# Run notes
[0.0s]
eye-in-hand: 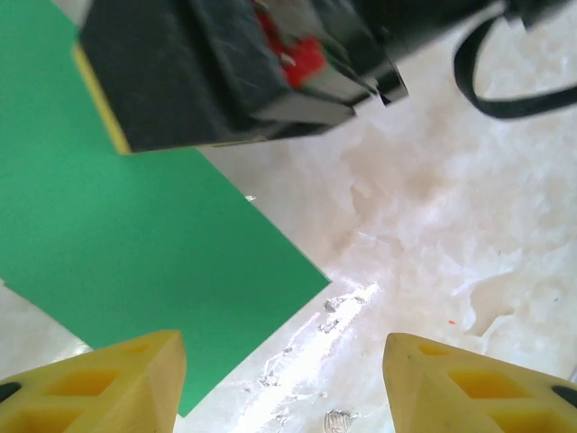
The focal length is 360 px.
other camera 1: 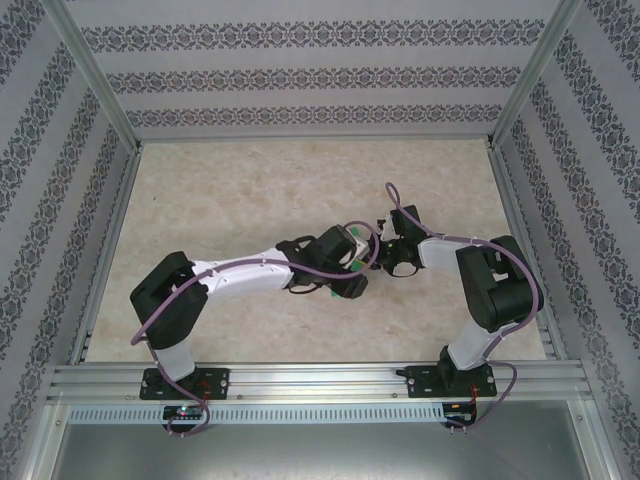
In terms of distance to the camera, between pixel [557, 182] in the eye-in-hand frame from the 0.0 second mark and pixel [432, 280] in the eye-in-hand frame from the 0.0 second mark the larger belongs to pixel [557, 182] in the eye-in-hand frame from the 0.0 second mark.
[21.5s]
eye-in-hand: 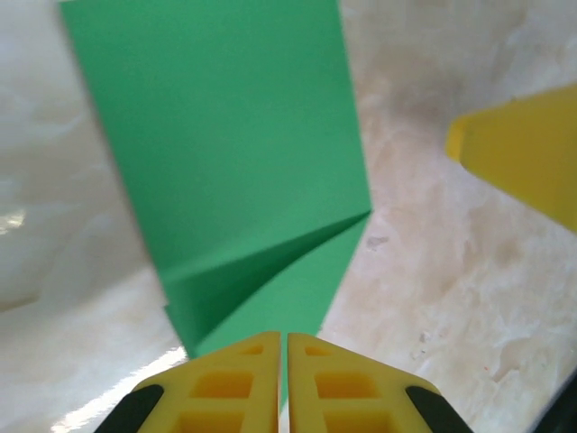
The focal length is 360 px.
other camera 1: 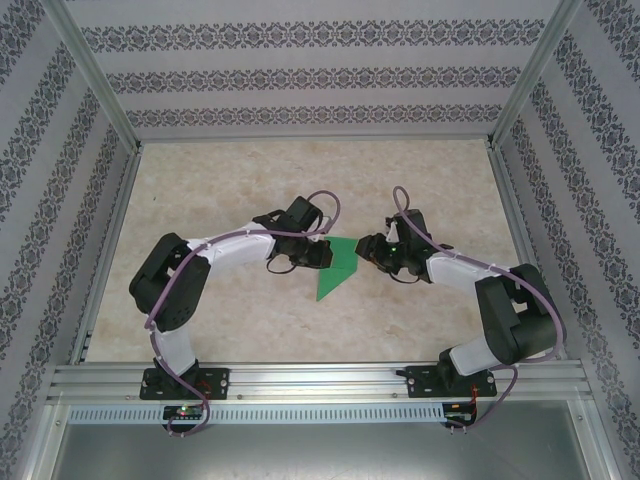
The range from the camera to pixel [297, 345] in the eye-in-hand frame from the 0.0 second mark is 17 cm.
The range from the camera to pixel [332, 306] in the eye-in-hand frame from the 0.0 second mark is 18 cm.
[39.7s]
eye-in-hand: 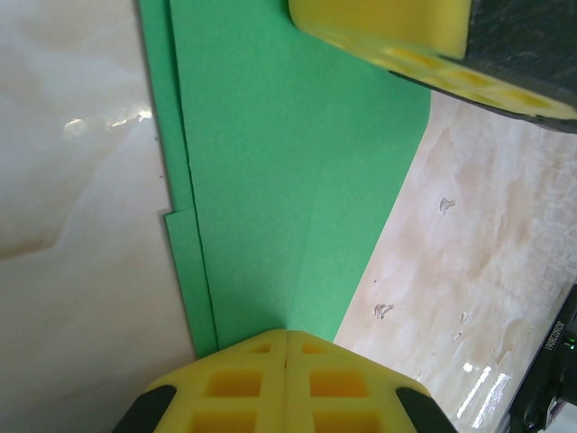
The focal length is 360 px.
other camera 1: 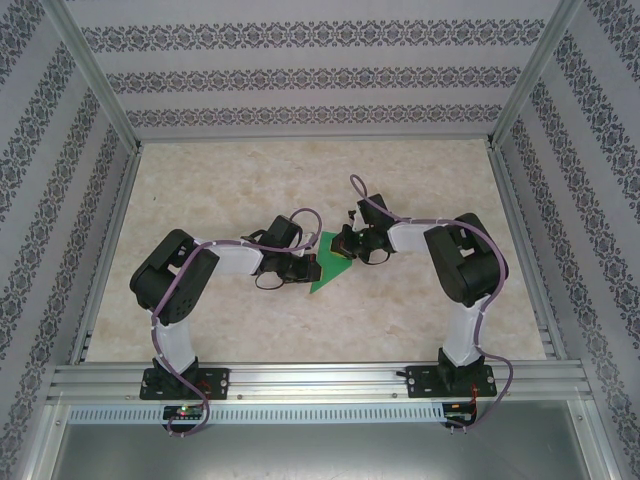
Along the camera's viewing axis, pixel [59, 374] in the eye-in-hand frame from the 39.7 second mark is 6 cm out.
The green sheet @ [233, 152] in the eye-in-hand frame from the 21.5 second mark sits 13 cm from the camera.
